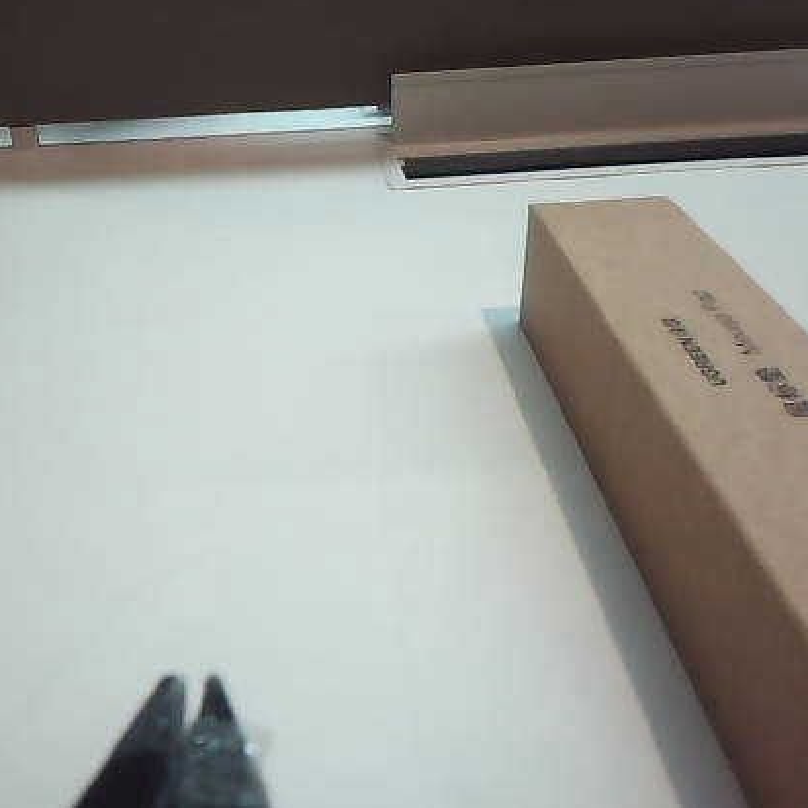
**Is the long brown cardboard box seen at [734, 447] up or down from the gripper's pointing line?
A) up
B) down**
B)

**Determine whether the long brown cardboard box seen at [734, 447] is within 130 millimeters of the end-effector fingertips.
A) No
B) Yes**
A)

